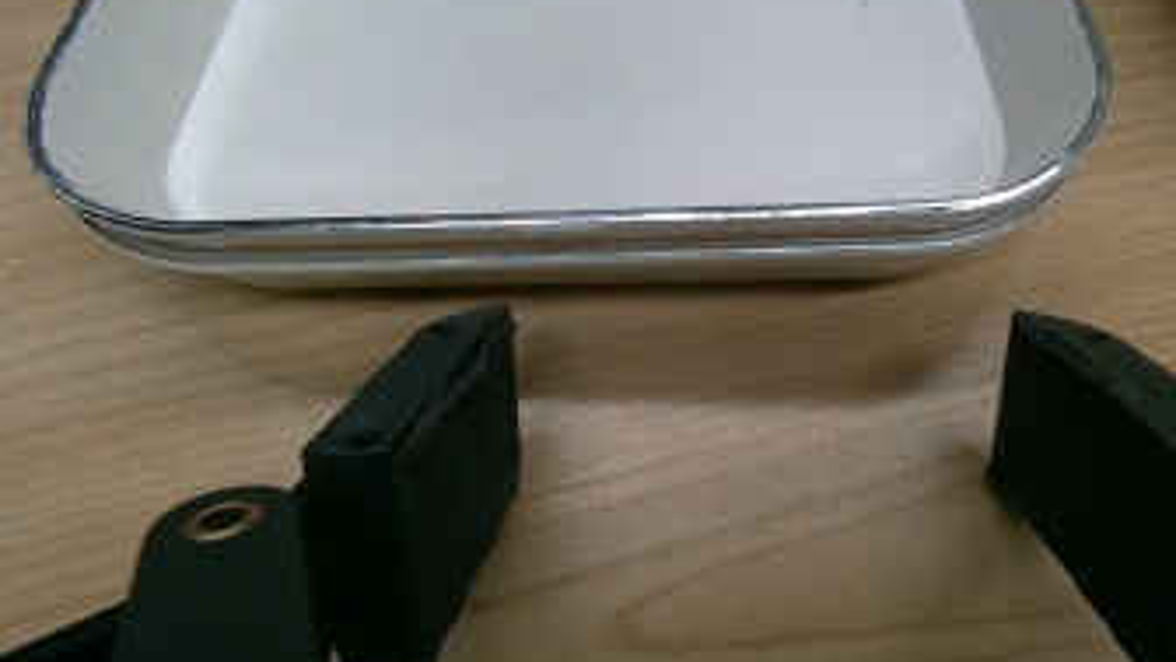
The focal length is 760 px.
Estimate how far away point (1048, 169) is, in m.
0.097
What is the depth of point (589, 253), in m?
0.096
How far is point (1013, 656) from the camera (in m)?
0.092
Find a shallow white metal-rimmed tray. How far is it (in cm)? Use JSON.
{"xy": [383, 89], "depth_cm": 13.5}
